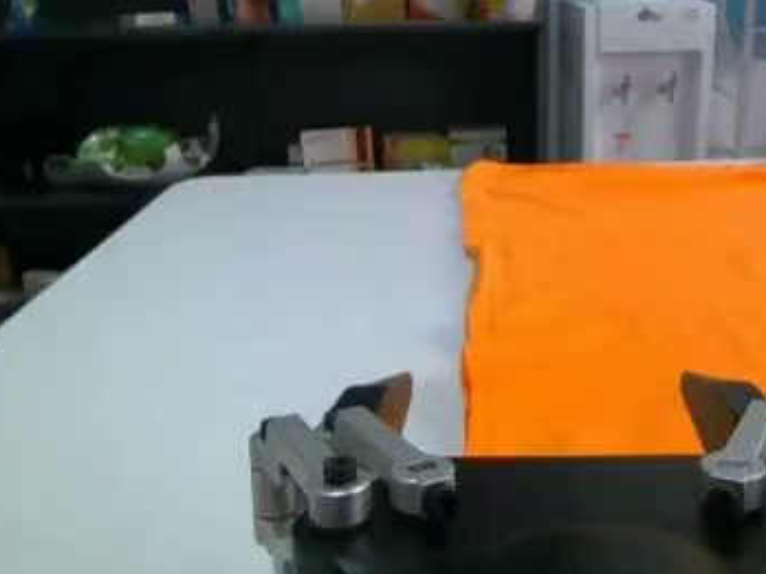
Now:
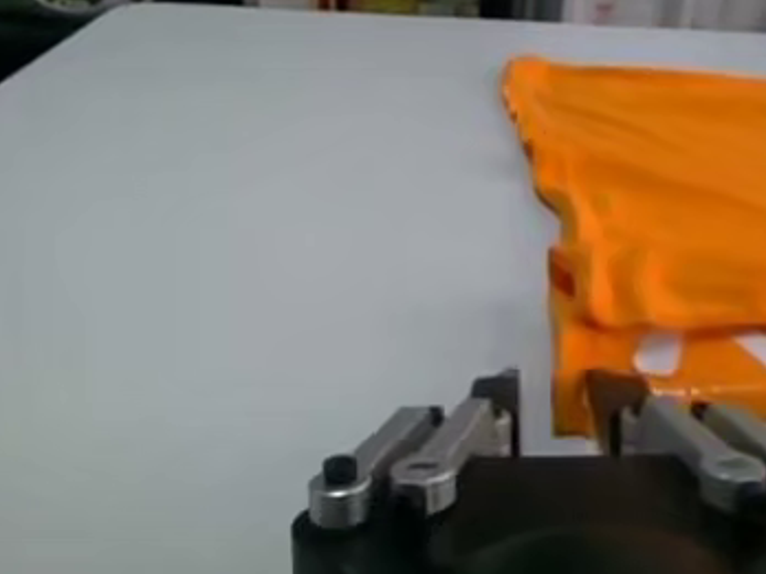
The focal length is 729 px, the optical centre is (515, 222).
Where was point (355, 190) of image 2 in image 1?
[376, 334]
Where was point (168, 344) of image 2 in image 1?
[216, 477]
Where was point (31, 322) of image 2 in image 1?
[106, 464]
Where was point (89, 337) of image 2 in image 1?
[152, 475]
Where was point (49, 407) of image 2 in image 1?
[121, 535]
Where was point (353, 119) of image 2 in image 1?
[376, 270]
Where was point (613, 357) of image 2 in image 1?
hidden
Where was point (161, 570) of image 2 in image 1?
out of view
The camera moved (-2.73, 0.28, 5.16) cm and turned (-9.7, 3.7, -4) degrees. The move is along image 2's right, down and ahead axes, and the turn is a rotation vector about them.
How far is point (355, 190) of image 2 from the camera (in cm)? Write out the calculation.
In image 1: (376, 334)
Lens distortion: small
Corrected for the turn = (376, 334) rotated by (9.7, -3.7, 4) degrees = (325, 199)
Shift in x = 325 - 355 = -30 px
Pixels from centre = 325 - 515 = -190 px
Depth = (focal length * move right - pixels from centre * move ahead) / shift = (729 * (-2.73) - (-190) * 5.16) / (-30) = (-1990.17 - (-980.4)) / (-30) = -1009.77 / (-30) = 33.7 cm
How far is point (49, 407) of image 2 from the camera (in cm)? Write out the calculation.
In image 1: (121, 535)
Lens distortion: small
Corrected for the turn = (121, 535) rotated by (9.7, -3.7, 4) degrees = (65, 378)
Shift in y = 378 - 407 = -29 px
Pixels from centre = 378 - 222 = 156 px
Depth = (focal length * move down - pixels from centre * move ahead) / shift = (729 * 0.28 - 156 * 5.16) / (-29) = (204.12 - 804.96) / (-29) = -600.84 / (-29) = 20.7 cm
